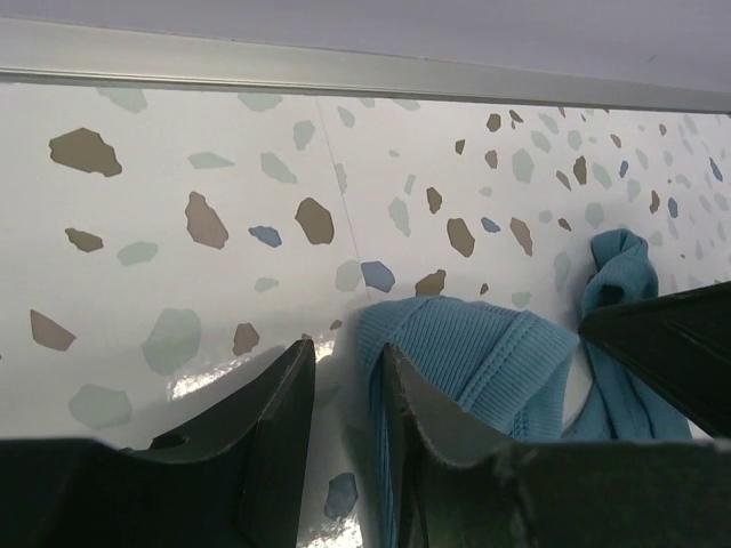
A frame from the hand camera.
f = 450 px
depth at pixel <200, 39>: 17 cm.
depth reading for pixel <669, 126>: 33 cm.
depth to pixel <552, 305>: 22 cm.
lens-to-pixel <458, 315> distance: 16 cm.
depth reading for pixel <354, 352>: 17 cm.
depth at pixel <466, 91>: 23 cm.
